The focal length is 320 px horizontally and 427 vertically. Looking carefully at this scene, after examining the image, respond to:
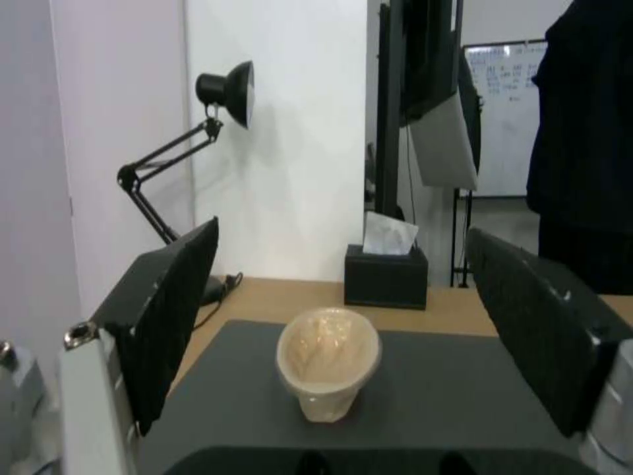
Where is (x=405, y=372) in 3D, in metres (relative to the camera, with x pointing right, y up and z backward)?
(0.155, -0.172, -0.548)

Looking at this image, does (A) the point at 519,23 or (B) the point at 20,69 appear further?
(A) the point at 519,23

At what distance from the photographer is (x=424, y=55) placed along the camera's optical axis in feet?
2.824

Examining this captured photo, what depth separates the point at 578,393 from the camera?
7.7 cm

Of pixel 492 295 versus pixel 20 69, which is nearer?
pixel 492 295

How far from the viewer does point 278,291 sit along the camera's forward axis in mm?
894

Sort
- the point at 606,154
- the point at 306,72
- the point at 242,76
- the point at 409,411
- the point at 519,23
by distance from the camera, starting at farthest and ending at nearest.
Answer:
the point at 519,23 → the point at 606,154 → the point at 306,72 → the point at 242,76 → the point at 409,411

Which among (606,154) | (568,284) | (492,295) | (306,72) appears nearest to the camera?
(568,284)

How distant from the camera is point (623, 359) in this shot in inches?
2.75

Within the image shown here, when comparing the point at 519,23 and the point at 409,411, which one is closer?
the point at 409,411

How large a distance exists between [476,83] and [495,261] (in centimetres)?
310.3

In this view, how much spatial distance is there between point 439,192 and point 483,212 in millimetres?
404

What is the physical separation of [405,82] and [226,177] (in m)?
0.579

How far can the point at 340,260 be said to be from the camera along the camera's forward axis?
96.7 centimetres

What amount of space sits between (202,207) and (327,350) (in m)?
0.635

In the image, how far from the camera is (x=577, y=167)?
121.1 cm

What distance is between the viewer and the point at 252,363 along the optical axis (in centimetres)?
57.3

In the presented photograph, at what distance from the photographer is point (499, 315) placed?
106 mm

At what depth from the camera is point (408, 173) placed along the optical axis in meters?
3.033

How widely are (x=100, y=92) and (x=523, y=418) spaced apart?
1200mm

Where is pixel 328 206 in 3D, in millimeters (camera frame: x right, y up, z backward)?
(40, 69, -953)

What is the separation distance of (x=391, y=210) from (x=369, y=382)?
1.926 ft

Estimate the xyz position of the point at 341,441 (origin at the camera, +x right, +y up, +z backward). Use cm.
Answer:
(3.5, -20.0, -42.0)
